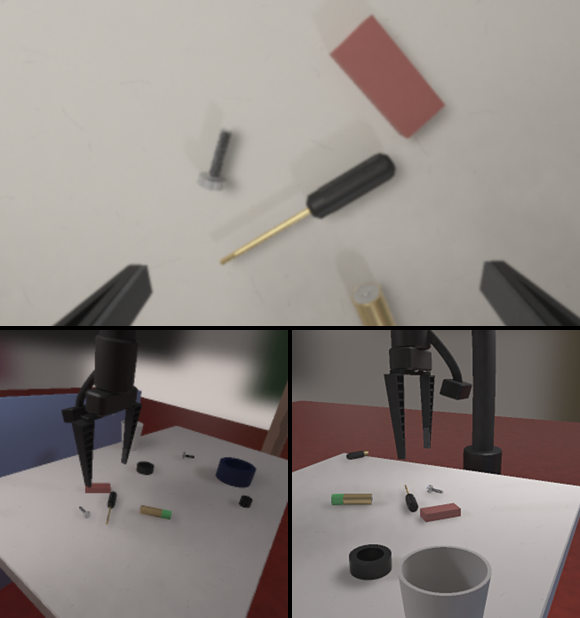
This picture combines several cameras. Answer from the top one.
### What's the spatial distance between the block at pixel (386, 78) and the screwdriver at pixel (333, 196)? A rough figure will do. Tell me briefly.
approx 64 mm

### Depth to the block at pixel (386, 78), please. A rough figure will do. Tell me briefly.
It's about 156 mm away.

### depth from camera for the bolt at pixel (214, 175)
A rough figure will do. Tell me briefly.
I'd say 171 mm.

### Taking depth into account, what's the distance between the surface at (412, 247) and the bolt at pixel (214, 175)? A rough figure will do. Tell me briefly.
Around 123 mm, point to point.

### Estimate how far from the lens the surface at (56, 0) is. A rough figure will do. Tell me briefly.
157 mm or so.

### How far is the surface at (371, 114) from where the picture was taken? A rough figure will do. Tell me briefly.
The depth is 173 mm.

